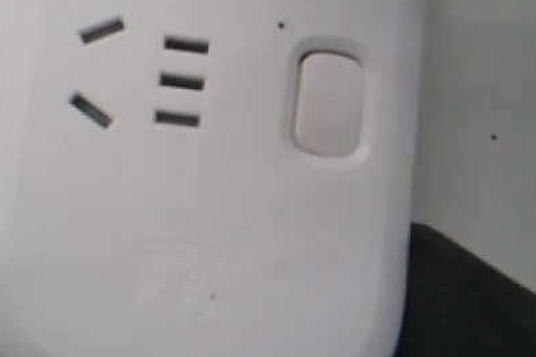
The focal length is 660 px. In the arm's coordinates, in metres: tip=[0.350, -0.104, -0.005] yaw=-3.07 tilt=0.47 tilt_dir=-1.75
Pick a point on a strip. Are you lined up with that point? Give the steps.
Strip: pixel (201, 237)
Where the gripper would land: (193, 301)
Error right in the image ≈ -0.001 m
Error up in the image ≈ 0.013 m
Image right, in the arm's axes = (cos(yaw), sin(yaw)) = (cos(-3.07), sin(-3.07)) = (-0.997, -0.072)
Image up, in the arm's axes = (-sin(yaw), cos(yaw)) = (0.072, -0.997)
Move = error right × image right + error up × image up = -0.001 × (-0.997, -0.072) + 0.013 × (0.072, -0.997) = (0.002, -0.013) m
New position = tip + move = (0.350, -0.104) + (0.002, -0.013) = (0.352, -0.117) m
Distance to move = √(0.002² + (-0.013)²) = 0.013 m
Lined up (within 0.02 m)? 0.013 < 0.02, so yes
